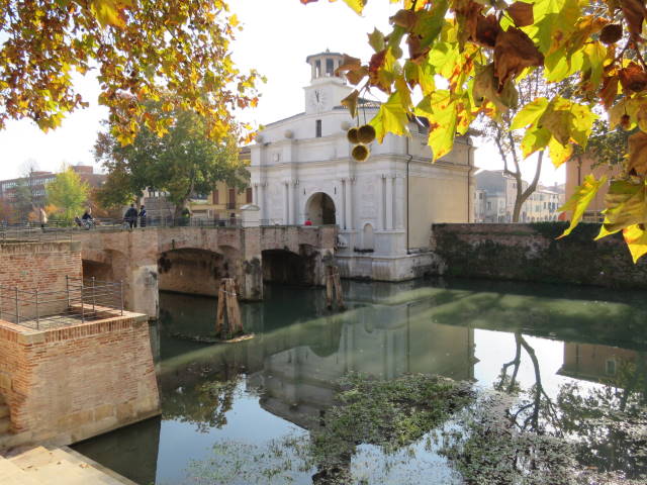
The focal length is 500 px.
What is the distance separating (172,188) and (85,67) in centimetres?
2548

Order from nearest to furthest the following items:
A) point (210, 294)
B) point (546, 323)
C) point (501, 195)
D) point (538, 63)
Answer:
point (538, 63), point (546, 323), point (210, 294), point (501, 195)

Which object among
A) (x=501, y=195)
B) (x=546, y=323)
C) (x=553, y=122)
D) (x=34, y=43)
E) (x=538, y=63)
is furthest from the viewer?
(x=501, y=195)

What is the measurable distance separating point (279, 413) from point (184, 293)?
16.4m

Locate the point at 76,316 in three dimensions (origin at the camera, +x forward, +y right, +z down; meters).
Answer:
(10.22, -5.08, 1.53)

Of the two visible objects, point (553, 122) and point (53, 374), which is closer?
point (553, 122)

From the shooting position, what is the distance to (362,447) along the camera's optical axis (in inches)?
345

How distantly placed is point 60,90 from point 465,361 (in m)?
12.1

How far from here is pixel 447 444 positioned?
8.81m

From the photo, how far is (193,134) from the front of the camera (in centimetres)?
3066

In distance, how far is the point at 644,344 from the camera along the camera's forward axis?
1562 cm

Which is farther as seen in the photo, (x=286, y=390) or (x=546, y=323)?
(x=546, y=323)

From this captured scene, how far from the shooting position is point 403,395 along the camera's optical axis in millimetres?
11180

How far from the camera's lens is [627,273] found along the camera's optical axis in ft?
83.6

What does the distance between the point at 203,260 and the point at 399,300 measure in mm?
9964

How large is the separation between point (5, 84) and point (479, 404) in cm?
1008

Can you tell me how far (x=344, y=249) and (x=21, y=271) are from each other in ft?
69.6

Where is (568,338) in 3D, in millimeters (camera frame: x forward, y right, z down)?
(16359, 8064, 3176)

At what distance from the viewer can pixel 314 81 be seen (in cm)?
3128

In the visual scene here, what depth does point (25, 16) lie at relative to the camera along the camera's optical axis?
17.7 ft

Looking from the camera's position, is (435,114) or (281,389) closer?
(435,114)

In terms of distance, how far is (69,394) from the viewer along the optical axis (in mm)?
8391

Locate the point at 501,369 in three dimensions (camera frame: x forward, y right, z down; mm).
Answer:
(13367, 4796, 3410)
